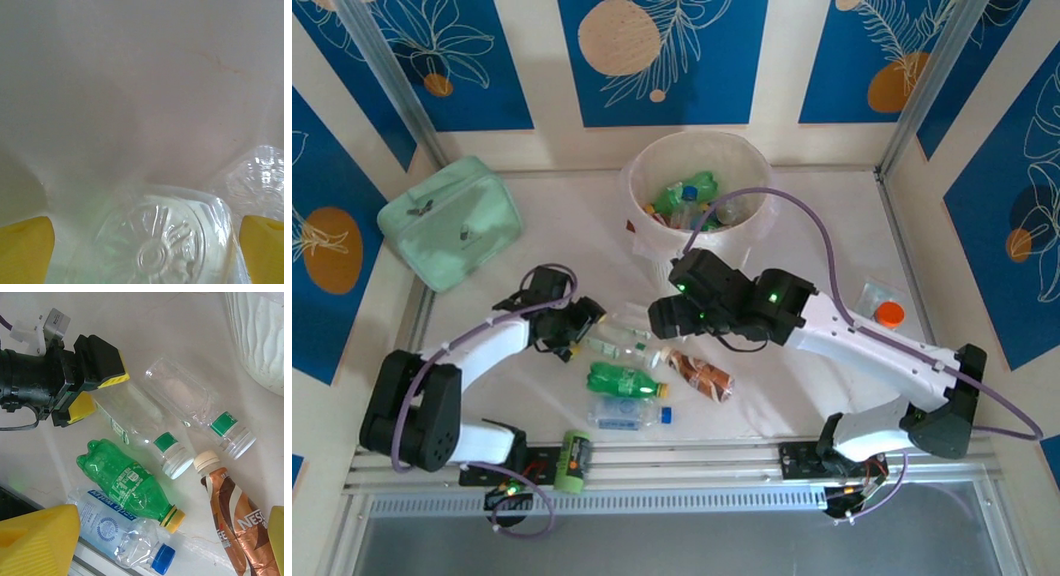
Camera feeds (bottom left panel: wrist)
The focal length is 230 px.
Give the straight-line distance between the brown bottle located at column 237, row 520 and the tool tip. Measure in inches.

7.4in

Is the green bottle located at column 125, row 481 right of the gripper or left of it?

left

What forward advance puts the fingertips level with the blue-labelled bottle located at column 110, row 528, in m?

0.135m

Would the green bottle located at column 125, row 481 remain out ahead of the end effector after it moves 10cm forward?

yes

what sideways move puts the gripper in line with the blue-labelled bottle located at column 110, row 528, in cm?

left 7.8cm

